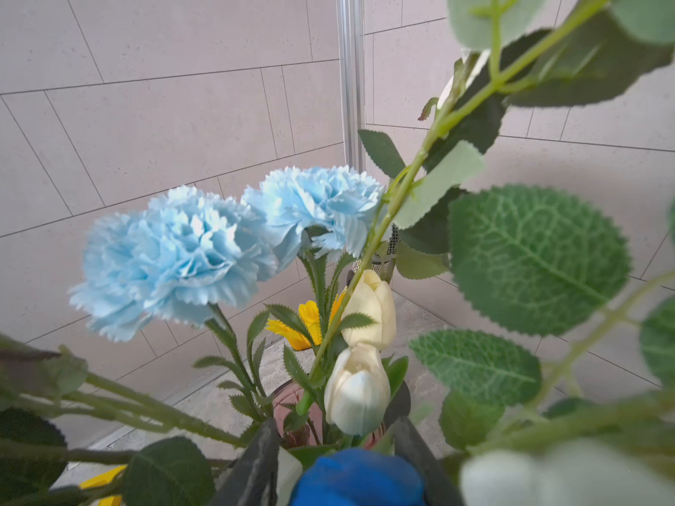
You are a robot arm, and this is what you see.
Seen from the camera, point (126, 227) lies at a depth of 0.11 m.
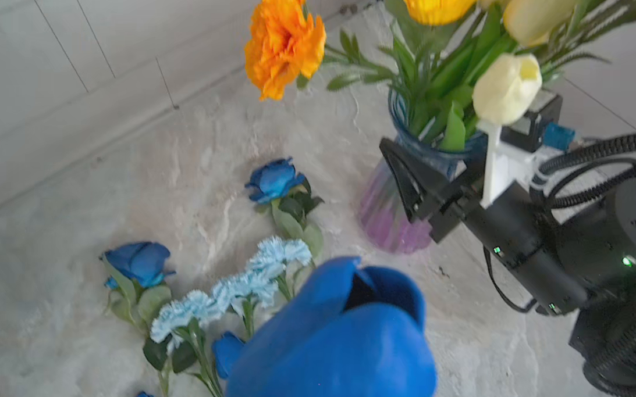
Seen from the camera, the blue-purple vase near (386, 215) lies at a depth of 0.44 m.
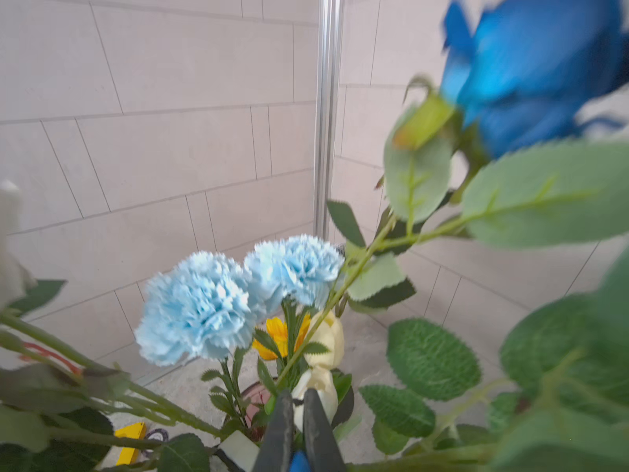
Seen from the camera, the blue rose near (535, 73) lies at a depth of 0.09 m.
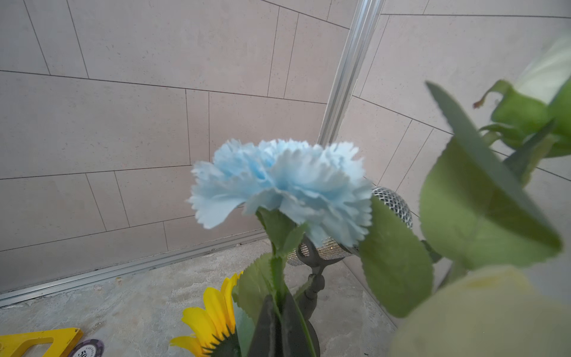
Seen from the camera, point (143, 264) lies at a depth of 0.42 m.
